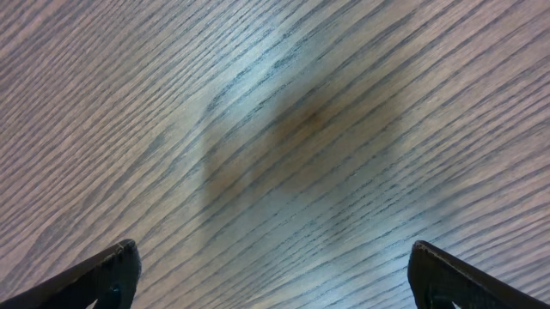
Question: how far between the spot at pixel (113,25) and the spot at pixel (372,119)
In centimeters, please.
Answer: 15.2

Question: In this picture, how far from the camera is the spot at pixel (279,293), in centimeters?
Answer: 18.0

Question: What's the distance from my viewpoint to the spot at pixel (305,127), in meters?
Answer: 0.155

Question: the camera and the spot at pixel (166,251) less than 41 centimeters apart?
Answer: yep

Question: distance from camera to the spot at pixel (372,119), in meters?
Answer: 0.150

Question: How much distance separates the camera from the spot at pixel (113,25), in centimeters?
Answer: 15.4

